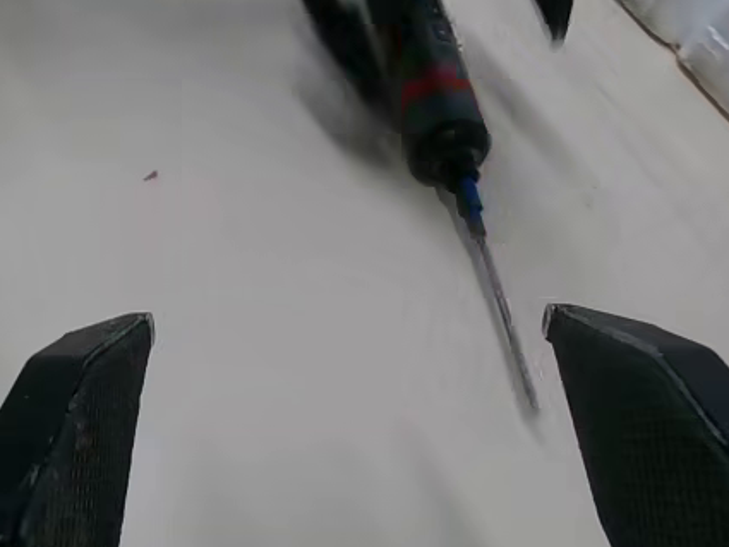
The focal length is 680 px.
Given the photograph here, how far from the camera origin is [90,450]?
0.070 metres

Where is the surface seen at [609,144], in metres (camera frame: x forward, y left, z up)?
(0.351, -0.121, 0.064)

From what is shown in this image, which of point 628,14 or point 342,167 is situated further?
point 628,14

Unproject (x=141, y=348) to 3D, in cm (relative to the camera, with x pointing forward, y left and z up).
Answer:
(9.3, 3.2, -1.1)

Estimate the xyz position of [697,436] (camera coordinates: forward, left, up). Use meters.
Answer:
(0.071, -0.033, -0.016)

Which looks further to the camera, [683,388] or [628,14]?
[628,14]

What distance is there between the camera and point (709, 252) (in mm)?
333

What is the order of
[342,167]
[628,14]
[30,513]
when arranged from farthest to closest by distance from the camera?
1. [628,14]
2. [342,167]
3. [30,513]

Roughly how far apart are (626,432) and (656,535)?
0.038 ft

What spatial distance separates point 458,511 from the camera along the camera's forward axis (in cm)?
19.8

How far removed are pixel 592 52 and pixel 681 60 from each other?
4.8 centimetres

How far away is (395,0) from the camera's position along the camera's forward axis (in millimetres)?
296

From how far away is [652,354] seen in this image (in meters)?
0.080

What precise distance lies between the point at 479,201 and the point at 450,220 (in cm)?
1.6

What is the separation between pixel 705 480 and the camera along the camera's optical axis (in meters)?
0.070

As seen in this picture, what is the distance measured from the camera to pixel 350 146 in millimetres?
289

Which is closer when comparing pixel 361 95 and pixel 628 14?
pixel 361 95

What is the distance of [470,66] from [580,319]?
267 millimetres

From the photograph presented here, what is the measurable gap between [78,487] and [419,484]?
0.148 metres

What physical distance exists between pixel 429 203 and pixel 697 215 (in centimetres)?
14.6

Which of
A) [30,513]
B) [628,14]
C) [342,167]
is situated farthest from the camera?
[628,14]

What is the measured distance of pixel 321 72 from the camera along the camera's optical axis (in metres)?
0.303

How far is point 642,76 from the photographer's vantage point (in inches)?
15.25
